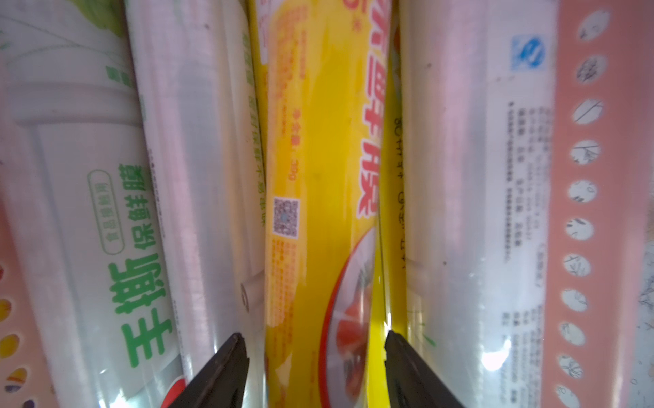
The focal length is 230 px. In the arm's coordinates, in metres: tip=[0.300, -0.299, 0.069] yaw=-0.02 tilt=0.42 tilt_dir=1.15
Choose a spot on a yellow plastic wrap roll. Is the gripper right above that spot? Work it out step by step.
Yellow plastic wrap roll: at (318, 177)
Spot straight below the gripper: (319, 340)
Gap right in the picture ≈ -0.003 m
Gap up in the picture ≈ 0.062 m
Picture right, in the arm's axes = (cos(yaw), sin(yaw)) = (cos(-0.02), sin(-0.02)) = (1.000, -0.020)
Picture up, in the arm's axes = (-sin(yaw), cos(yaw)) = (0.020, 1.000)
Move = gap right × picture right + gap up × picture up = -0.003 × (1.000, -0.020) + 0.062 × (0.020, 1.000) = (-0.002, 0.062) m
Target = tip + move = (0.300, -0.299) + (-0.002, 0.062) = (0.298, -0.237) m
Distance to move = √((-0.002)² + 0.062²) = 0.062 m
Lined up (within 0.02 m)? 0.062 ≥ 0.02, so no
